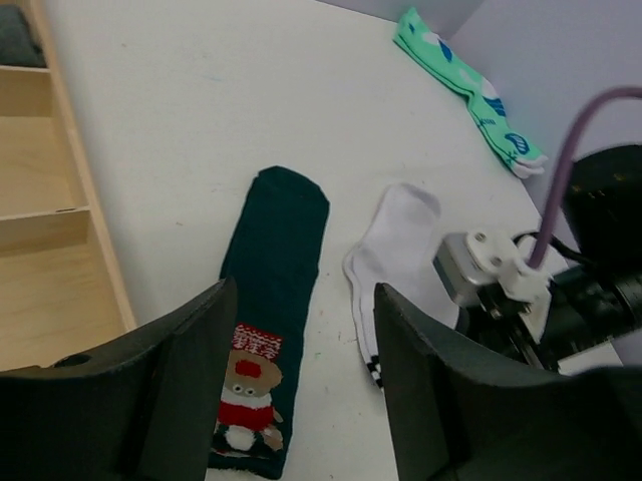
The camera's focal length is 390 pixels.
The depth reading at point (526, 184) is 71.6 cm.
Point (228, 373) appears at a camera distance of 29.0 cm.
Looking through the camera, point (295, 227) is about 38.1 cm away.
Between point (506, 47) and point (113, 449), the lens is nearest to point (113, 449).
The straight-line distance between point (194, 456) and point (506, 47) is 83.8 cm.
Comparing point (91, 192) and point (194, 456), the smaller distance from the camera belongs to point (194, 456).
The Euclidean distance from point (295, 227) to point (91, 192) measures 17.8 cm.
